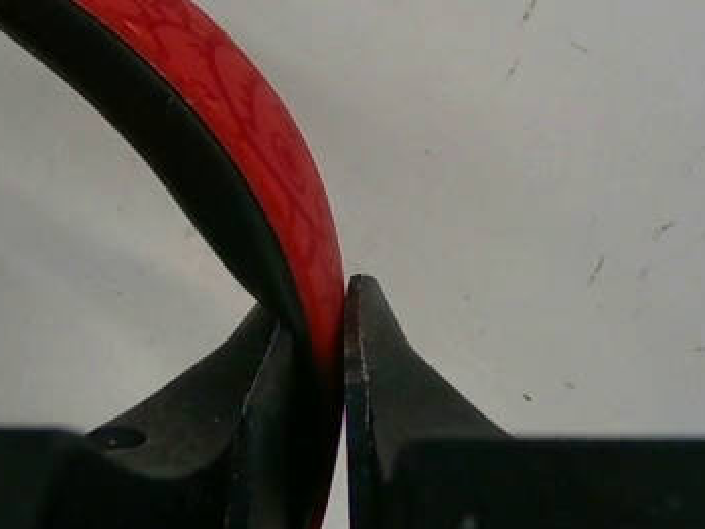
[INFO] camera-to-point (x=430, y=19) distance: 37.5 cm.
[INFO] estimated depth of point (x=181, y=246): 34.1 cm.
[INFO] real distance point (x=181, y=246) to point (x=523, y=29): 19.5 cm.
